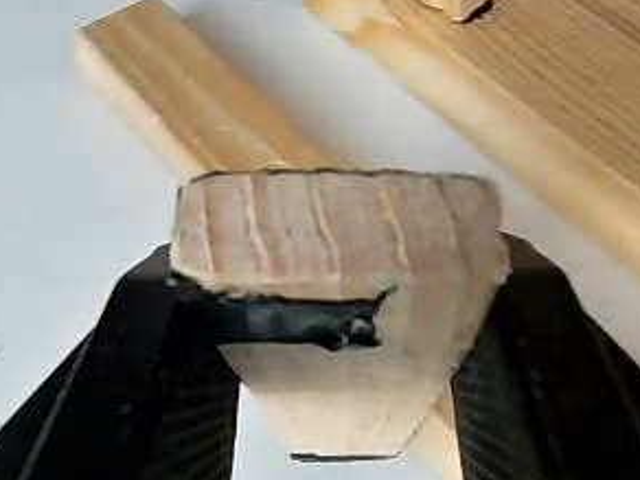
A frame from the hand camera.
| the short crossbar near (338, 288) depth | 6.7 centimetres |
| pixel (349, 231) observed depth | 6.8 centimetres |
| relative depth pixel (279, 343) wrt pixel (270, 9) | -18.6 centimetres |
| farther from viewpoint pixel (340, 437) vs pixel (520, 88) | Pixel (520, 88) |
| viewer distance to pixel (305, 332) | 7.2 centimetres |
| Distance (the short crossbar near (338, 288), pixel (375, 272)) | 0.4 centimetres |
